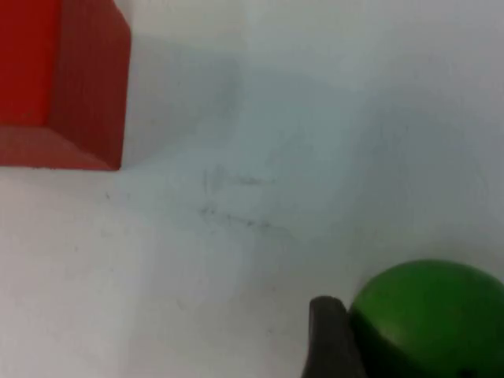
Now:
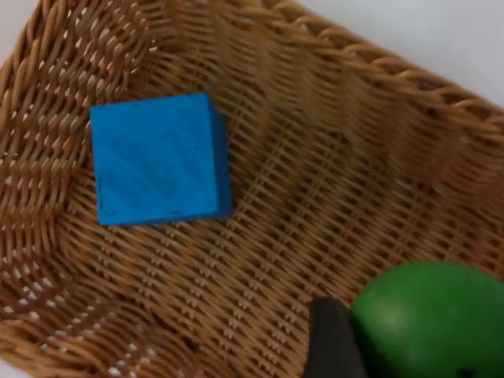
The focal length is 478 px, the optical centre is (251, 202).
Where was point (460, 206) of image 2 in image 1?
out of view
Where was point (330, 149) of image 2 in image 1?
out of view
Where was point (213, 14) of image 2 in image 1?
out of view
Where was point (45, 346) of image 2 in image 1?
out of view
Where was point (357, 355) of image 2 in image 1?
on the gripper
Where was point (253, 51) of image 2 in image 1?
out of view
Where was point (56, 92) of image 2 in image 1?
out of view
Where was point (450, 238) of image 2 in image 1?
out of view
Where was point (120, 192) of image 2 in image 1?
out of view
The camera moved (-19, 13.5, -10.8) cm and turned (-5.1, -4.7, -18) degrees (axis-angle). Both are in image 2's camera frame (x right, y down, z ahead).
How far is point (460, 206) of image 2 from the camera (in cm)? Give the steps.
Match in image 1: out of view, so can't triangulate
Estimated depth ≈ 23.0 cm
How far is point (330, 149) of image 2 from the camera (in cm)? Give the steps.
Match in image 1: out of view, so can't triangulate
Estimated depth ≈ 23.9 cm
